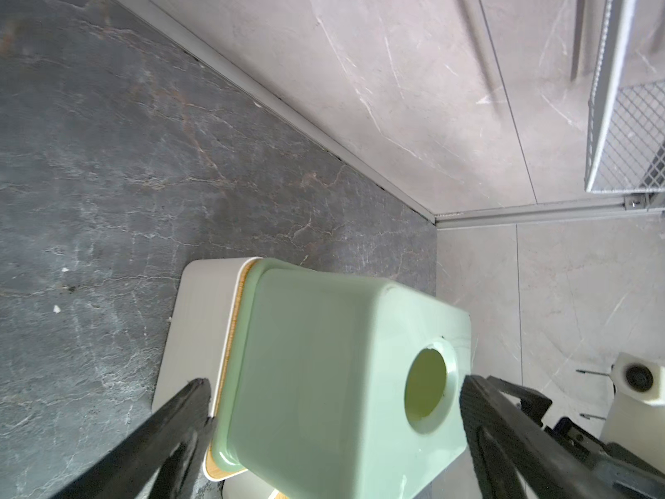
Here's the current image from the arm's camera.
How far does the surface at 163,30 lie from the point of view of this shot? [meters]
0.242 m or so.

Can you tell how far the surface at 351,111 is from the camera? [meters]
I'd say 0.375 m.

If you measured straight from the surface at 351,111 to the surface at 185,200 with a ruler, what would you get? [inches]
Roughly 9.5 in in a straight line.

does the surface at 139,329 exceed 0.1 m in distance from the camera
Yes

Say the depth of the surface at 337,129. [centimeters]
About 41.7 cm.

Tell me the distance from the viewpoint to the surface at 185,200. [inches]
9.9 in, roughly.

